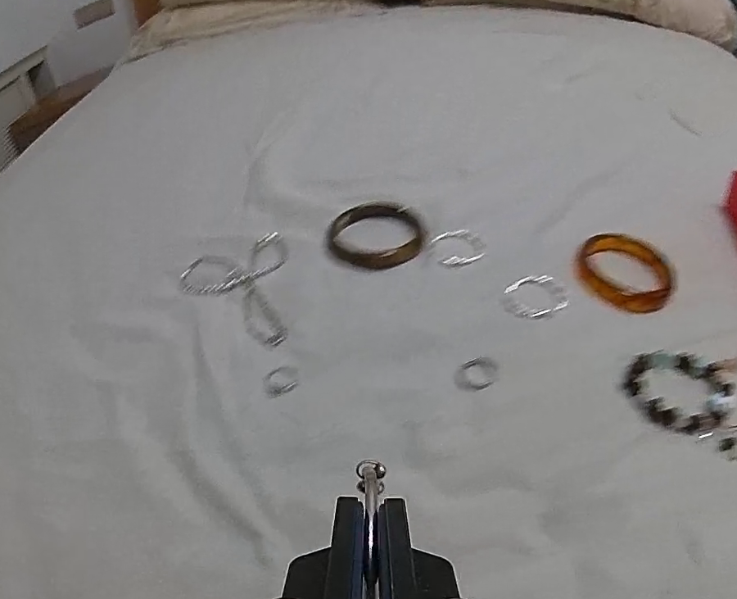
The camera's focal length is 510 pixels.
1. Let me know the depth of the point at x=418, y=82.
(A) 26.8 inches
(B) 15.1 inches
(A)
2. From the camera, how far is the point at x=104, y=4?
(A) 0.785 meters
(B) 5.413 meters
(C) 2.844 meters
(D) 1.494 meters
(D)
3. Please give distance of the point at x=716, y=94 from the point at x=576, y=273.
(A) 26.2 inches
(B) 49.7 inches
(A)
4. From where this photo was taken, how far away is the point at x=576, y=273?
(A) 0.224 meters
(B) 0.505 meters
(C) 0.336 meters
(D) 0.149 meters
(C)
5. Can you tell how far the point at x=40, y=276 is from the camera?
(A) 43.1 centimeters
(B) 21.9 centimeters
(A)
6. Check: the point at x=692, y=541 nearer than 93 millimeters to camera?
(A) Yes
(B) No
(B)
